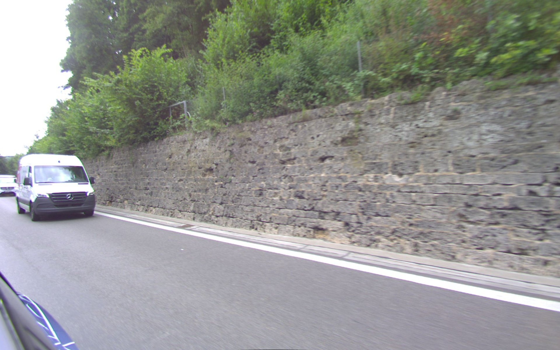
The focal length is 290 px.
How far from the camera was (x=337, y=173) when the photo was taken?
650cm

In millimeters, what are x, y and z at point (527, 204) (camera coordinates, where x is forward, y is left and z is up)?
(4276, -3697, -427)

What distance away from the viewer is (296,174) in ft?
23.7

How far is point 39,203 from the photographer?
11737 millimetres

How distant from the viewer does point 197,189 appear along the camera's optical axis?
32.6 ft

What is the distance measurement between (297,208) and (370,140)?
7.39ft

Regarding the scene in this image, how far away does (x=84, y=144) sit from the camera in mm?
22116

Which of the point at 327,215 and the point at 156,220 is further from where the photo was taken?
the point at 156,220

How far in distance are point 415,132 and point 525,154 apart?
171 cm

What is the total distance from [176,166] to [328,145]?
6.85m

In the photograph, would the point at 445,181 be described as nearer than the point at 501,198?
No

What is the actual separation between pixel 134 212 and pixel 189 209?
423 centimetres

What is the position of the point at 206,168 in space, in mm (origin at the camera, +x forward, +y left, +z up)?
(9982, 2392, 183)

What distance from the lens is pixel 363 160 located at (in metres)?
6.13

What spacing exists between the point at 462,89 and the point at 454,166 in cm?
138

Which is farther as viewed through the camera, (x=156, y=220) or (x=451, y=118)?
(x=156, y=220)

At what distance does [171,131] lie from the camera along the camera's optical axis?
42.4ft

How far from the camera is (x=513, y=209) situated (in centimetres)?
438

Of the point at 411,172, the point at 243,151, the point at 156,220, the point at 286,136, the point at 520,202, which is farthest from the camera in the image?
the point at 156,220

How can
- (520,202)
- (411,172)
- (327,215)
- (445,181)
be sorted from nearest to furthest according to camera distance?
(520,202), (445,181), (411,172), (327,215)

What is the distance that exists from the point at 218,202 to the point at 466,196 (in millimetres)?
6464

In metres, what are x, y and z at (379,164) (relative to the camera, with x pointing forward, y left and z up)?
(5.96, -2.11, 0.19)

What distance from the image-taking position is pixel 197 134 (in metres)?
10.9
